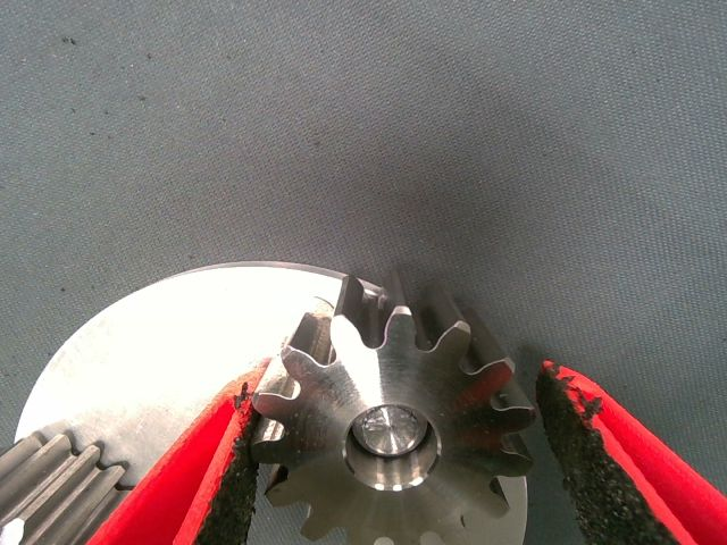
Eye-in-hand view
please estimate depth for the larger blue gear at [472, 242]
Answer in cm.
Not in frame
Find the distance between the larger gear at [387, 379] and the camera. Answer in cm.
7.3
